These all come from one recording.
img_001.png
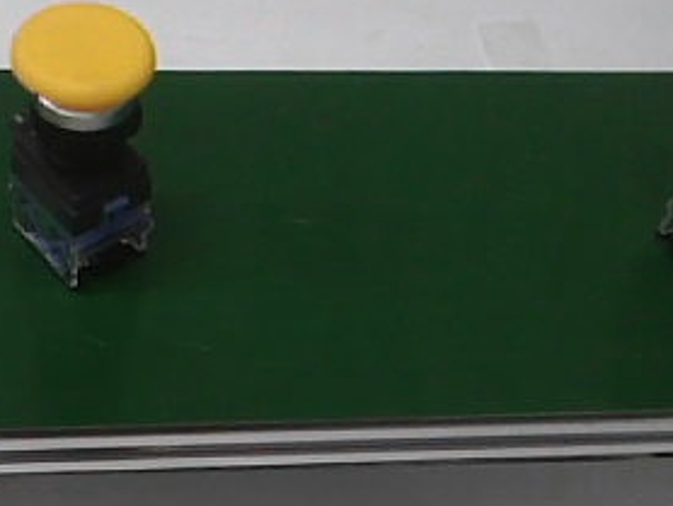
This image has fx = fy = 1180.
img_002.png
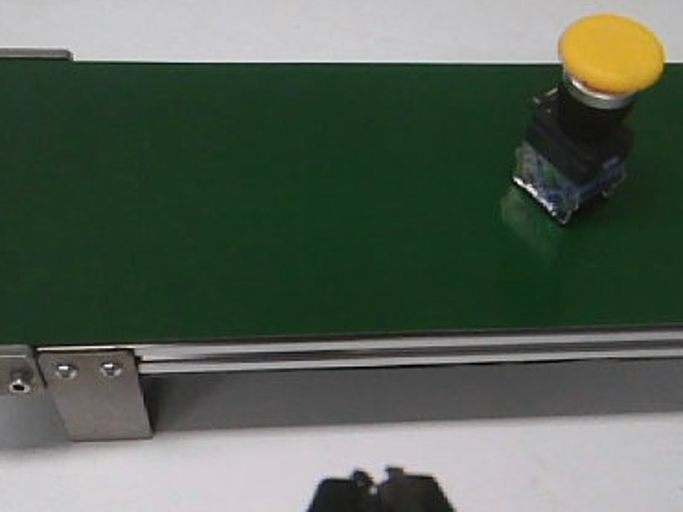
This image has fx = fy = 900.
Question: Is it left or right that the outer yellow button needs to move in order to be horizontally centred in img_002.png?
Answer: left

